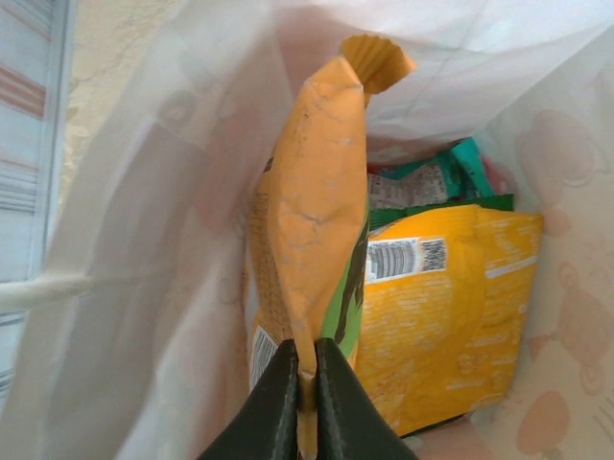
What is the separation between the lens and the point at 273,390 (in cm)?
6.7

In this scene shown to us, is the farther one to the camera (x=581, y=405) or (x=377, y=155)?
(x=377, y=155)

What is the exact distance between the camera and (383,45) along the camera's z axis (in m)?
0.089

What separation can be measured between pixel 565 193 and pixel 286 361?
0.177 metres

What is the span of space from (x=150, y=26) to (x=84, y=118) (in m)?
0.107

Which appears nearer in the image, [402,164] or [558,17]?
[558,17]

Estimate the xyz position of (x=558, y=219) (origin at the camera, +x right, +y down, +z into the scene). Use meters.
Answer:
(0.134, -0.004, 0.193)

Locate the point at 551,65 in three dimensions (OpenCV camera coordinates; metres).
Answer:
(0.100, -0.065, 0.149)

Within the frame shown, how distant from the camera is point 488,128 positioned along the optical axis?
222 millimetres

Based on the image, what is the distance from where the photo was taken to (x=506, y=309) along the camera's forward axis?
0.641 ft

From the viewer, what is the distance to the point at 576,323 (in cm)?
19.0

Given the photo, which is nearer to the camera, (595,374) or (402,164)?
(595,374)

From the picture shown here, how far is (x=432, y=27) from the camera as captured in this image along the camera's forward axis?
0.361 feet

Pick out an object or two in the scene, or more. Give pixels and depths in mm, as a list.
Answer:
- orange packet (321, 212): 84 mm

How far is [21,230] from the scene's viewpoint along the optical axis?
0.382 m

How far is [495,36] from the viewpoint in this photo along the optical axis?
0.121 m

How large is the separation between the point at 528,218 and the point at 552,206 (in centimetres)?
1.3

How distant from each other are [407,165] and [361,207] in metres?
0.210
